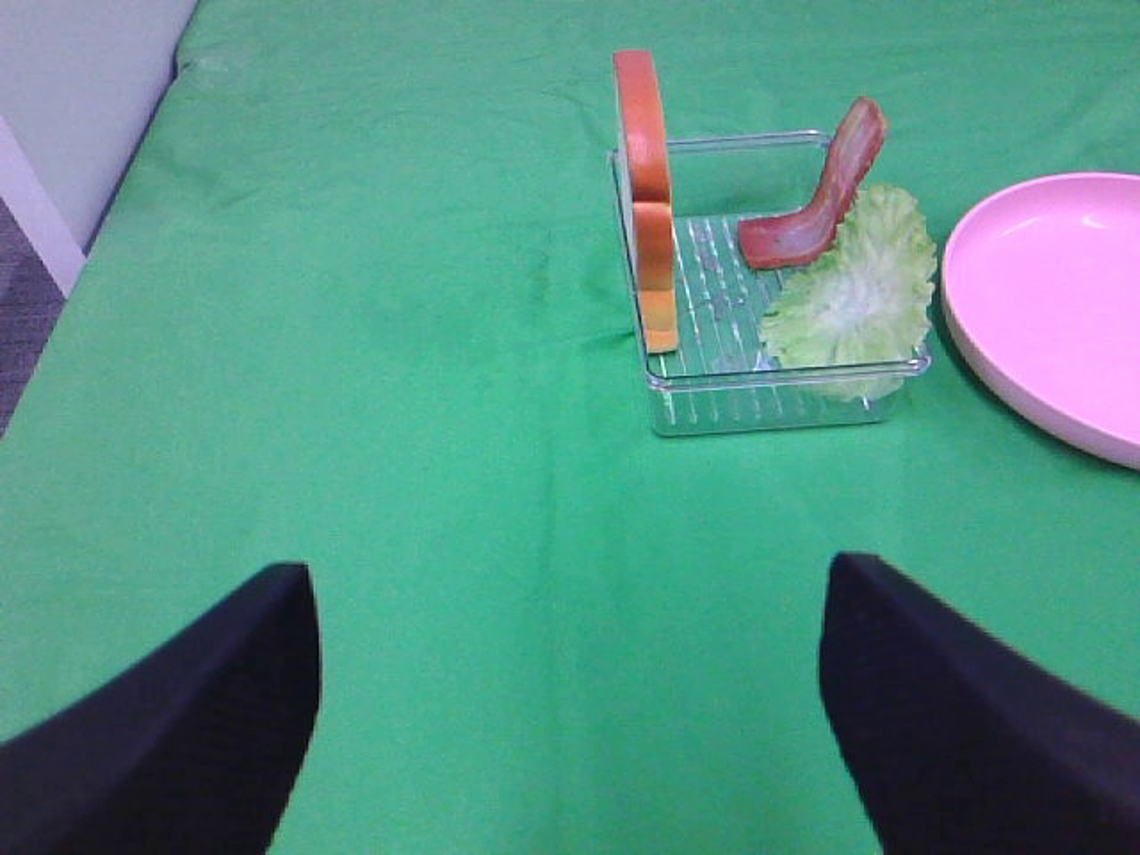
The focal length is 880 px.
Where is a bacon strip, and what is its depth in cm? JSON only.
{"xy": [789, 239], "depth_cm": 53.2}
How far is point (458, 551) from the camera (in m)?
0.406
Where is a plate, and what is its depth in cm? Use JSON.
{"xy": [1042, 257], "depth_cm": 50.8}
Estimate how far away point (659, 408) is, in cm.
42.7
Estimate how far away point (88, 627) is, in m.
0.386
